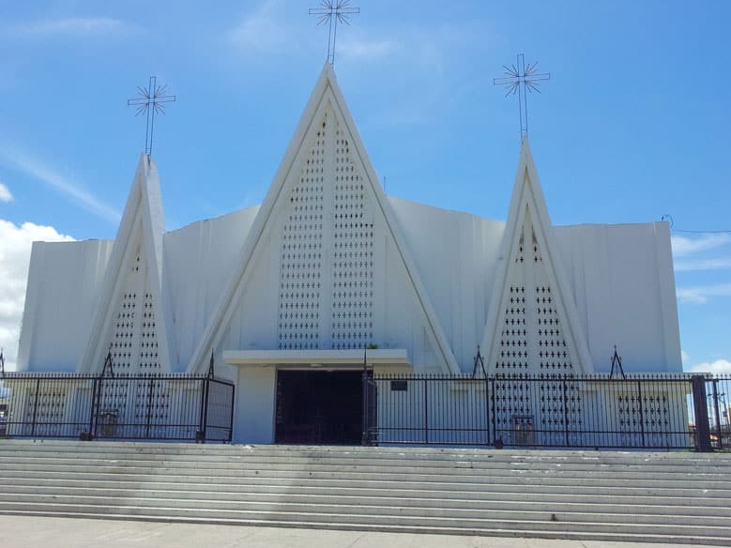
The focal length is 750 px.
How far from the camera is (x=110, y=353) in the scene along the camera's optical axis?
24655mm

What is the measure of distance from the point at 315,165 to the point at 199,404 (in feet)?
28.1

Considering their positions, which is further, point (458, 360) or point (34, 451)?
point (458, 360)

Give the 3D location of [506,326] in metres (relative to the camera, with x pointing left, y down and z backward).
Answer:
(-4.27, 1.58, -22.72)

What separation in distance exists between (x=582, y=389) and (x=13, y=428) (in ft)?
59.2

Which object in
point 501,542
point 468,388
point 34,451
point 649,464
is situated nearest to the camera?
point 501,542

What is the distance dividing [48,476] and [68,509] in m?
1.83

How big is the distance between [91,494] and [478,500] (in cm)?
762

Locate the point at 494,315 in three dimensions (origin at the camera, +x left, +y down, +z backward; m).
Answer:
(-3.91, 1.26, -22.59)

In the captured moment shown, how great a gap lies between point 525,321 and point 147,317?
1223cm

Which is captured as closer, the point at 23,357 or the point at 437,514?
the point at 437,514

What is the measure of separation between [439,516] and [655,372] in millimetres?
10929

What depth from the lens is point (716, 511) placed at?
12.9 m

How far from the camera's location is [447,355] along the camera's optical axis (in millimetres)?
22226

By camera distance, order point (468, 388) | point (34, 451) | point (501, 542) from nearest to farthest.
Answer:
point (501, 542) → point (34, 451) → point (468, 388)

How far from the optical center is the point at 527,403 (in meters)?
22.0

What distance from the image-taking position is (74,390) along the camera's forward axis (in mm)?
24257

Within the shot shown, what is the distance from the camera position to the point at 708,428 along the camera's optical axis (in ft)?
52.9

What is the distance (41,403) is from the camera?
24455 mm

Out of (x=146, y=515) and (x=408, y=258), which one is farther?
(x=408, y=258)

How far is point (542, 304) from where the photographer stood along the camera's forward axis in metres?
22.8

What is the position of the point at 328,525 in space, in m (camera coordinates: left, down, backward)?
(0.64, 4.38, -13.11)

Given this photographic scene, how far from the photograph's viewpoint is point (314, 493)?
46.9 feet
